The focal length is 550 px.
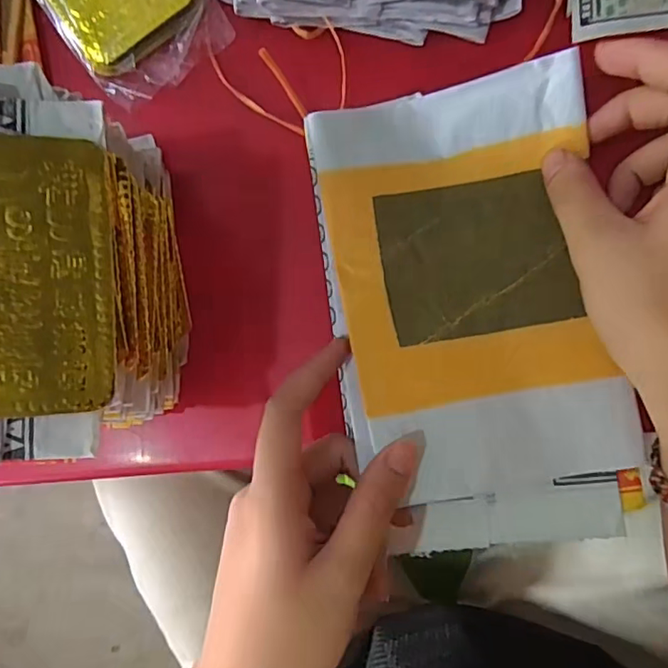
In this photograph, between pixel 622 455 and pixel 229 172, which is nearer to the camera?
pixel 622 455

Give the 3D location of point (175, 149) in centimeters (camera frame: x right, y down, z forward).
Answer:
(-8.3, -9.5, 28.3)

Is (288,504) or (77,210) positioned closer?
(77,210)

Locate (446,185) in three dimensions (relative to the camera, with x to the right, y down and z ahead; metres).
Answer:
(0.053, -0.070, 0.262)

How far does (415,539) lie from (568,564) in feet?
0.55

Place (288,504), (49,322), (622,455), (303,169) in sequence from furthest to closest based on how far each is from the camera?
(303,169), (622,455), (288,504), (49,322)

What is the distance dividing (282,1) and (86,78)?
0.354ft

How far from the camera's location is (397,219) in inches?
10.18

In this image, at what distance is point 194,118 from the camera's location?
28.4cm

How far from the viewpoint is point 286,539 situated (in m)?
0.21

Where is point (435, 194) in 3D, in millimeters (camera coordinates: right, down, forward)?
(48, -66, 262)

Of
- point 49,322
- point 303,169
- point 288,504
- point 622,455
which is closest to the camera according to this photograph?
point 49,322

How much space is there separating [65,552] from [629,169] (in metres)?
0.88

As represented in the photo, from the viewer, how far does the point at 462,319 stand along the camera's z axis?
0.26 m

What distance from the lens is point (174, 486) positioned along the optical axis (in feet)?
1.08

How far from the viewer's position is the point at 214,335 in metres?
0.28

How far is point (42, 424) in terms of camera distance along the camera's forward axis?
0.18 m

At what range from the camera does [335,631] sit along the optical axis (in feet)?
0.67

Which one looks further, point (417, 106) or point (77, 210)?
point (417, 106)

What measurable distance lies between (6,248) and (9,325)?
26mm

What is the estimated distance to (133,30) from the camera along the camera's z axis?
27.7 cm

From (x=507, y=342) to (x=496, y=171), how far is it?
0.08m

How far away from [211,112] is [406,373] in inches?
6.59
